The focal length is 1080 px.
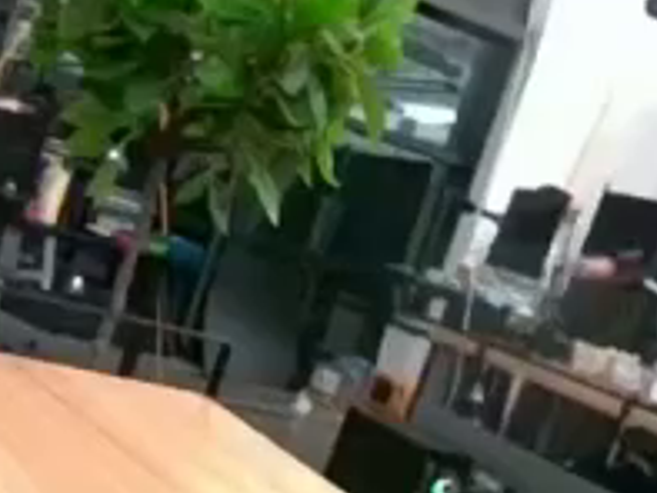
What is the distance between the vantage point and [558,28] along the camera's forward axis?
401.0 centimetres

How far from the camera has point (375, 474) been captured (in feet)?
10.125

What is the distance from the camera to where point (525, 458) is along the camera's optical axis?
114.72 inches

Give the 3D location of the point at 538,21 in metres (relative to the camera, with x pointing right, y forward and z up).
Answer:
(0.672, 4.041, 0.747)

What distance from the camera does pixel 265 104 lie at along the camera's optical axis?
0.581 metres

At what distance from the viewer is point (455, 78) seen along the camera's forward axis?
3.952 meters

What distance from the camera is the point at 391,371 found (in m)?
3.830

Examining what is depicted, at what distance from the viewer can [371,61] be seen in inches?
23.86

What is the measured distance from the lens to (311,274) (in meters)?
3.811

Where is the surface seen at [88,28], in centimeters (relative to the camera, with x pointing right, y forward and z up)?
(-12.6, 57.0, 11.4)

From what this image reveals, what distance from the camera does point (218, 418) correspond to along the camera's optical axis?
0.519 meters

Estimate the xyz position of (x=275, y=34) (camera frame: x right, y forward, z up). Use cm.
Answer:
(-3.0, 56.5, 10.4)
